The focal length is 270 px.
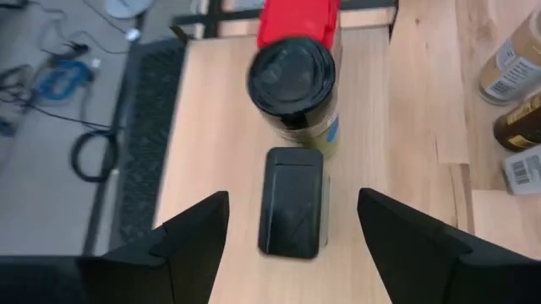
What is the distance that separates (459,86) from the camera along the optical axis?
360mm

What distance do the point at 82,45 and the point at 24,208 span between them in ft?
3.318

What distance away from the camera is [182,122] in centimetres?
26.8

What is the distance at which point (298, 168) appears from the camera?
0.144 metres

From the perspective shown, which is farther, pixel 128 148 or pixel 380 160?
pixel 128 148

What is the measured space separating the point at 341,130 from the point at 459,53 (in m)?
0.269

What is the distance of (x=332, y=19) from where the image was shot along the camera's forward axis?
166 millimetres

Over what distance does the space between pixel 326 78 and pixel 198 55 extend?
0.647 feet

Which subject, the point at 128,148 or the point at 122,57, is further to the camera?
the point at 122,57

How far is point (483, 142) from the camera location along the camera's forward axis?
336 mm

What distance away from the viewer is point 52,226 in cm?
139.8

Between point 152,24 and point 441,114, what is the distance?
1693mm

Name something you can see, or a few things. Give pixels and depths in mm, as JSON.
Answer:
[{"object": "flat dark tin", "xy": [292, 201], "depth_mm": 140}, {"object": "red square tin", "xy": [297, 19], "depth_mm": 169}, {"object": "dark round jar", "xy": [292, 80], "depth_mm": 132}]

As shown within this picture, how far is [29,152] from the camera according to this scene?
1.574 metres

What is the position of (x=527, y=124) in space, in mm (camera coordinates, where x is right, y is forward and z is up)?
(261, 279, 31)

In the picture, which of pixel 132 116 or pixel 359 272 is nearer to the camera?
pixel 359 272

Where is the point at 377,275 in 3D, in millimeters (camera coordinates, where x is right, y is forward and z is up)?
(76, 199, -88)

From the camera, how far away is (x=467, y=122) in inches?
13.63
